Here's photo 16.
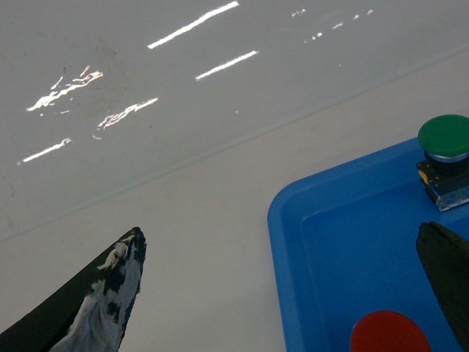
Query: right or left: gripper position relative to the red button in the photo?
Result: left
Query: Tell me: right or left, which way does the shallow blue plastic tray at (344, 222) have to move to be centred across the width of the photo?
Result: left
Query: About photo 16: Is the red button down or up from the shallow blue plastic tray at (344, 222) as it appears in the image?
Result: down
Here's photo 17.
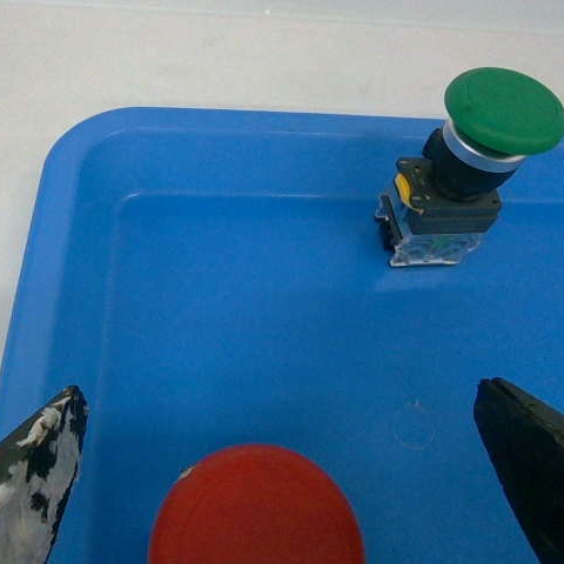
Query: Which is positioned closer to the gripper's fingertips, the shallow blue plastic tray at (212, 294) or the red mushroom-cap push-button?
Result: the red mushroom-cap push-button
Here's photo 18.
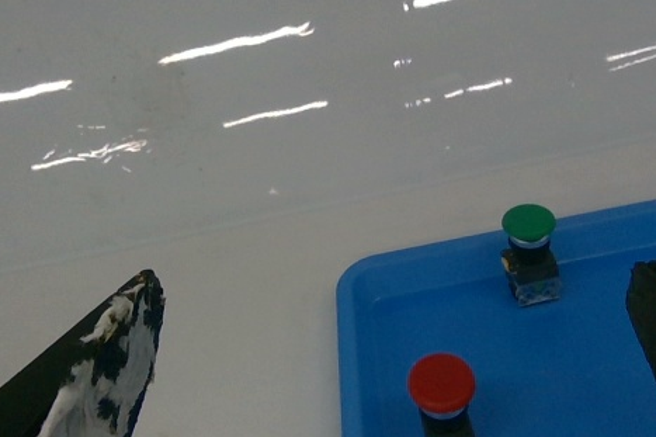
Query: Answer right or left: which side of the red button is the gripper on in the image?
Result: left
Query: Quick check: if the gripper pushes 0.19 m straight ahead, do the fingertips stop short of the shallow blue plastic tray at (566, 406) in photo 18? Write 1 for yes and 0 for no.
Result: 0
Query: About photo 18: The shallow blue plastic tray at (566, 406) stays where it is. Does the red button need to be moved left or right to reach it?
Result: right
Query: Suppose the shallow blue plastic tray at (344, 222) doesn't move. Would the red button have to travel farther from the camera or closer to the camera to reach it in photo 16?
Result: farther
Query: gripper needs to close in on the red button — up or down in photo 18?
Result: down
